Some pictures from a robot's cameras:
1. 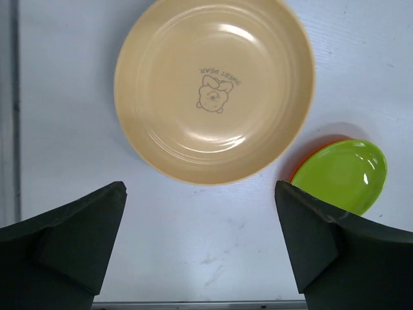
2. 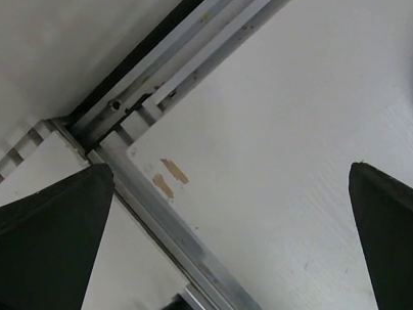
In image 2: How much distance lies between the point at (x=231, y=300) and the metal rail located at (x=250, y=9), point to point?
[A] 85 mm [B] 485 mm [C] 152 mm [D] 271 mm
[D]
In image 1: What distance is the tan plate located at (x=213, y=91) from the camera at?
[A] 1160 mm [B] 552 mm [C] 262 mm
[C]
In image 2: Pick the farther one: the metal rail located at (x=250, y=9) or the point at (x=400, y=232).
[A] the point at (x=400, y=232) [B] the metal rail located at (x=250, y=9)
[B]
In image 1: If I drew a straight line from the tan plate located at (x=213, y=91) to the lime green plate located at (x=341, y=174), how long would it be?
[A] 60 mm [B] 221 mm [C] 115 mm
[B]
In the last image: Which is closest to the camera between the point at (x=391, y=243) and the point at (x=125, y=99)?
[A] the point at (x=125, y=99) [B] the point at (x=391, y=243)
[B]
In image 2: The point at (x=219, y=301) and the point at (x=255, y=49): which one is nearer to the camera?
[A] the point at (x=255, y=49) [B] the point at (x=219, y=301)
[A]
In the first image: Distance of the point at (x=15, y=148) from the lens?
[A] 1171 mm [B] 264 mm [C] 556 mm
[B]
